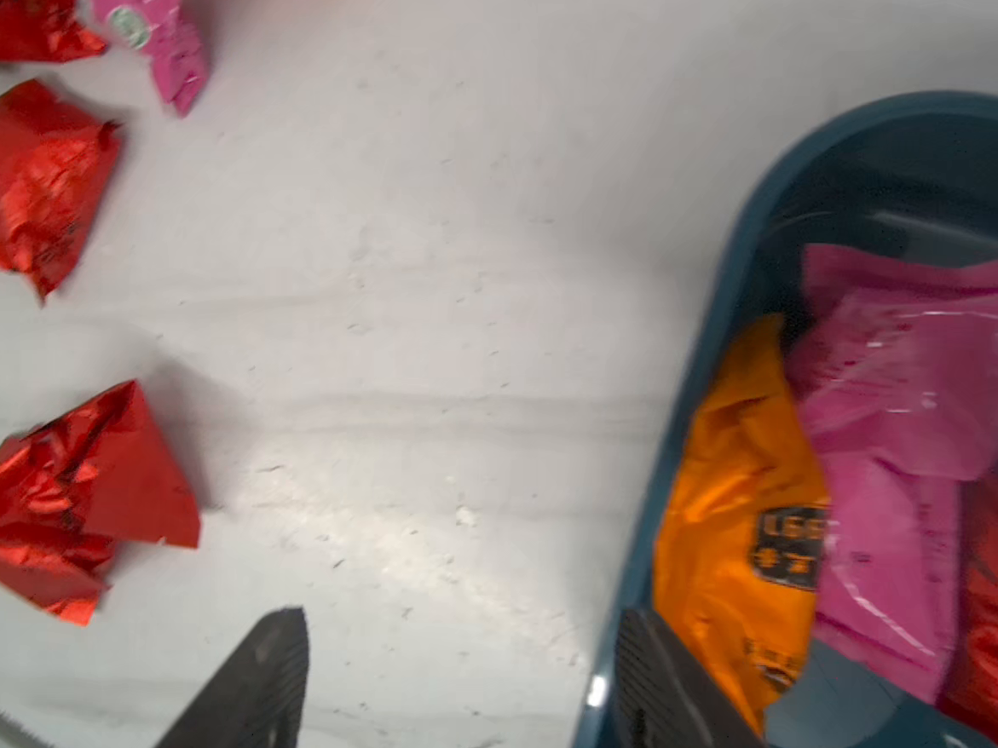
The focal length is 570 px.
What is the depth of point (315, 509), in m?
0.248
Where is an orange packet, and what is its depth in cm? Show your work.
Pixel: (747, 513)
Edge pixels: (666, 510), (824, 532)
Size in the image = √((824 − 666)² + (532 − 510)²) = 160 px
Physical size ≈ 4.3 cm
Depth = focal length × physical size / size in the image = 570 × 4.3 / 160 = 15.3 cm
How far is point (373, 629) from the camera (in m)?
0.243
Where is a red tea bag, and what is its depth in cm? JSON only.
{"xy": [43, 158], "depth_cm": 24.9}
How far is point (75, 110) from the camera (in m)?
0.258
